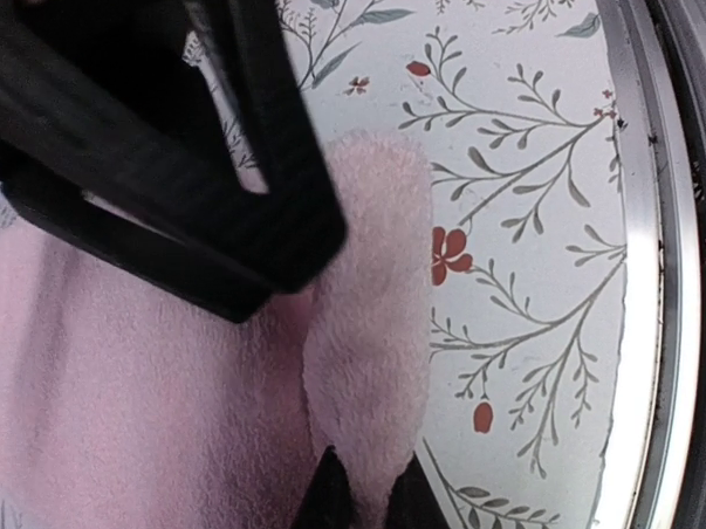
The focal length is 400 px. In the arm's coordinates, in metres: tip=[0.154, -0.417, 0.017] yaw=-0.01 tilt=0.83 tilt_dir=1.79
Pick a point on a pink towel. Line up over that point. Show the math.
Pink towel: at (159, 424)
Going straight down, the gripper lands at: (369, 461)
Error right in the picture ≈ -0.077 m
Error up in the picture ≈ 0.003 m
Picture right, in the arm's axes = (cos(yaw), sin(yaw)) = (cos(-0.01), sin(-0.01)) = (1.000, -0.010)
Picture up, in the arm's axes = (-sin(yaw), cos(yaw)) = (0.010, 1.000)
Move = error right * picture right + error up * picture up = -0.077 * (1.000, -0.010) + 0.003 * (0.010, 1.000) = (-0.077, 0.004) m
New position = tip + move = (0.154, -0.417) + (-0.077, 0.004) = (0.077, -0.413) m
Length of the move = sqrt((-0.077)^2 + 0.004^2) = 0.077 m
Already lined up (within 0.02 m)? 0.077 >= 0.02, so no
